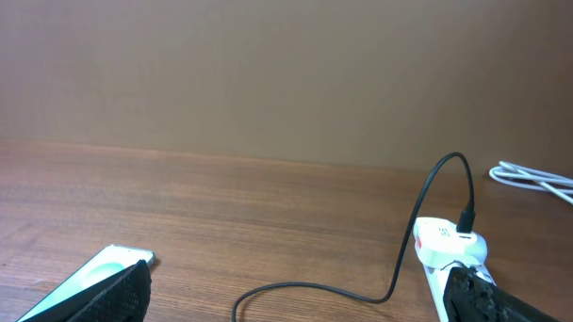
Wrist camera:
how far is the phone at x=118, y=257 in front of gripper along the direction its pointing
In inches, please. Number only.
Answer: 8.1
Question for the scene: gripper goes 20 inches ahead in its facing direction — is the white adapter at x=447, y=249 still beyond it?
Answer: no
To grab the white adapter at x=447, y=249, do I steer left or right?
Answer: right
Give me the side offset to the phone at x=118, y=257, measured from the fingertips. In inches, please. Number only. Use signs: + is right.
Answer: -8.4
